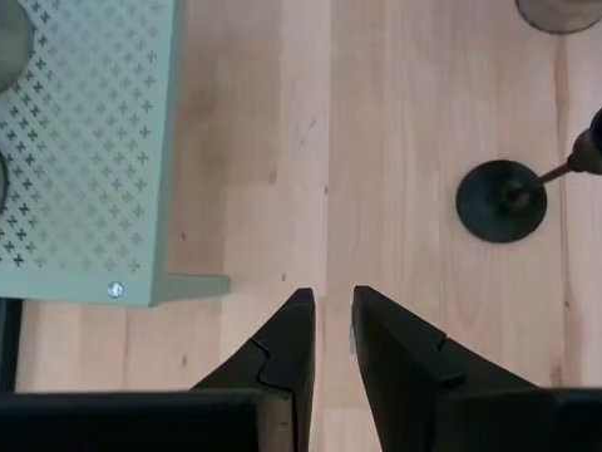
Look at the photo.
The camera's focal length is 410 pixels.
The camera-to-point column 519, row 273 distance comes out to 0.332 m.
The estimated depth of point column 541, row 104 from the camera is 0.344 m.
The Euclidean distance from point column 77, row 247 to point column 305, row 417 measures 0.216 m.
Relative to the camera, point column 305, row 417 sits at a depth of 0.074 m.
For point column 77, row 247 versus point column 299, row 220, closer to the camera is point column 77, row 247.
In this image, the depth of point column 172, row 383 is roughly 0.364 m.
